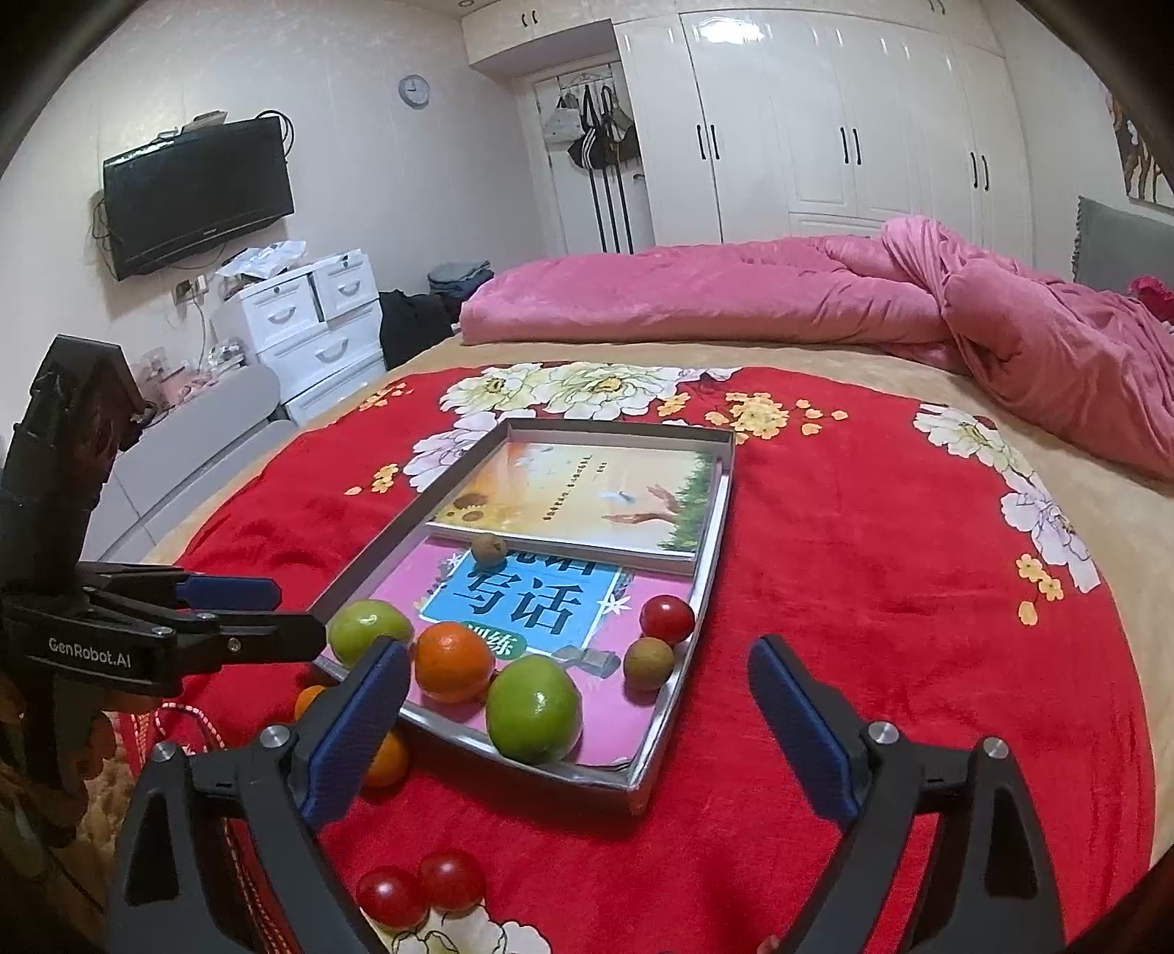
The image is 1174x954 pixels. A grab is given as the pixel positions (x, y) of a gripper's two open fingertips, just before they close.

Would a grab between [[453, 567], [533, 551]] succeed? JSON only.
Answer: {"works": true}

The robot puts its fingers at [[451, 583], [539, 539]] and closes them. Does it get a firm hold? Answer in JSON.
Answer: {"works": true}

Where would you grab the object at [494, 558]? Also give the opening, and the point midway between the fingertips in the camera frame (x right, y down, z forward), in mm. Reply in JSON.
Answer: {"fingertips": [[470, 558], [517, 551]], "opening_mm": 34, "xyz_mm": [-62, 29, 308]}

